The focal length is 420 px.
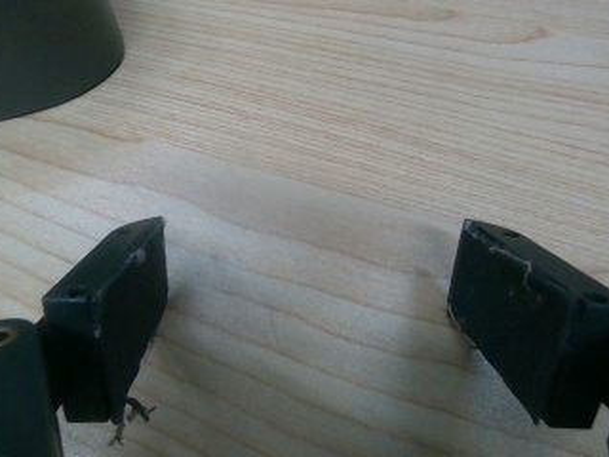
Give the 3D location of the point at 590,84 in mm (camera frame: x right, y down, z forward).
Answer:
(99, -50, 152)

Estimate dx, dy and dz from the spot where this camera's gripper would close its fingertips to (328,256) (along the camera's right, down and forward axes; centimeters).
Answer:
(0.8, 0.1, 0.0)

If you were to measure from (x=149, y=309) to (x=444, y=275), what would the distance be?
75mm

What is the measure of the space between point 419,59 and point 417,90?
16mm

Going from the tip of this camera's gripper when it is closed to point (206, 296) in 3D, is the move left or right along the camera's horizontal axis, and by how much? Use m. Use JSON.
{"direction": "left", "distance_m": 0.024}

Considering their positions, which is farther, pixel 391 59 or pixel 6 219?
pixel 391 59

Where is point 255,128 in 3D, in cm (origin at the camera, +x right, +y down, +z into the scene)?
(-1.6, -3.2, 13.2)

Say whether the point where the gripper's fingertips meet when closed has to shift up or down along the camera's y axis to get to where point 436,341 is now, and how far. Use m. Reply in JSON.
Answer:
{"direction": "down", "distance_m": 0.021}

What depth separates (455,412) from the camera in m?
0.097

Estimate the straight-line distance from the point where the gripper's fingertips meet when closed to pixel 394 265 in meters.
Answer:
0.025

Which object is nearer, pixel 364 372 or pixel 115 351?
pixel 115 351

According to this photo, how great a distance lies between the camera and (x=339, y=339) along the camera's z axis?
0.102 metres

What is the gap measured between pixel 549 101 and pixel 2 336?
166mm

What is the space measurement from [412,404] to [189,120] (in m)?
0.104

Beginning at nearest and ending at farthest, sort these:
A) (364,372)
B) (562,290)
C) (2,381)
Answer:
(2,381) < (562,290) < (364,372)

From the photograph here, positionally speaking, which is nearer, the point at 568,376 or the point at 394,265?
the point at 568,376

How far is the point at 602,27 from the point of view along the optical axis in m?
0.168

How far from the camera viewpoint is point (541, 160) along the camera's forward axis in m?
0.134

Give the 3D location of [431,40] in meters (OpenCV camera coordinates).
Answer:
(0.047, -0.070, 0.159)

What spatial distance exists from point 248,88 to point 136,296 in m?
0.092

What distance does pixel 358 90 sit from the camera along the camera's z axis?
0.472ft

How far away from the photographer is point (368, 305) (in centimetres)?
10.7

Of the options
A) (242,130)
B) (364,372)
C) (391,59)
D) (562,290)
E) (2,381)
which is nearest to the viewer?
(2,381)

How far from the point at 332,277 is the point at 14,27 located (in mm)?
112

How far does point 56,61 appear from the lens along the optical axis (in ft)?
0.401

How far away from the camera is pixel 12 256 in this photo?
10.5 cm

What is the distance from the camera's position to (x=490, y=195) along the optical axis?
0.126 m
